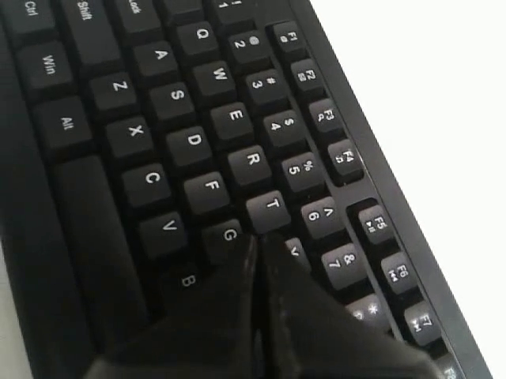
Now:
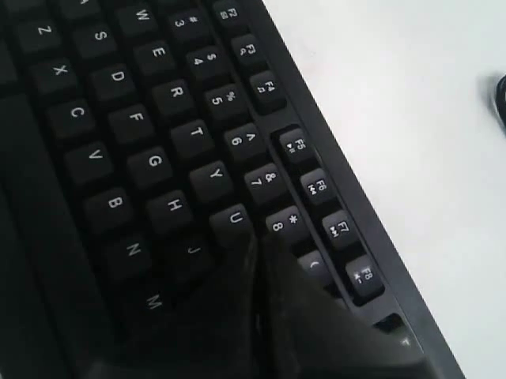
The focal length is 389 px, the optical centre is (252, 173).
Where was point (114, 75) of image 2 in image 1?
[190, 139]
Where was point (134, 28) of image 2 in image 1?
[211, 89]
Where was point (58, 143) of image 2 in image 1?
[132, 211]
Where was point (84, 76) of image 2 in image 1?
[160, 138]
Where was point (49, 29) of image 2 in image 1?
[126, 86]
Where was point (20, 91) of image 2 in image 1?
[94, 152]
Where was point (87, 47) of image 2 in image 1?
[164, 108]
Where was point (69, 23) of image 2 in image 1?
[146, 80]
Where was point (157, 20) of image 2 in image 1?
[235, 80]
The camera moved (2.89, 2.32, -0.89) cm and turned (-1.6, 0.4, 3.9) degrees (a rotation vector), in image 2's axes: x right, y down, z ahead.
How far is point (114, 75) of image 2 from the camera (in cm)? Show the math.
Match in image 1: (190, 139)
Lens distortion: small
With the camera's turn undone = (190, 139) rotated by (1.6, -0.4, -3.9) degrees = (184, 132)
Disparity in x = 184 − 114 = 70 px
Pixels from centre = 184 − 252 = -68 px
Depth = (focal length × move right − pixels from centre × move ahead) / disparity = (389 × 2.89 − (-68) × (-0.89)) / 70 = (1124.21 − 60.52) / 70 = 1063.69 / 70 = 15.2 cm
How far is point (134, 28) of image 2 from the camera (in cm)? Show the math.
Match in image 1: (211, 89)
Lens distortion: small
With the camera's turn undone = (211, 89) rotated by (1.6, -0.4, -3.9) degrees = (202, 81)
Disparity in x = 202 − 134 = 68 px
Pixels from centre = 202 − 252 = -50 px
Depth = (focal length × move right − pixels from centre × move ahead) / disparity = (389 × 2.89 − (-50) × (-0.89)) / 68 = (1124.21 − 44.5) / 68 = 1079.71 / 68 = 15.9 cm
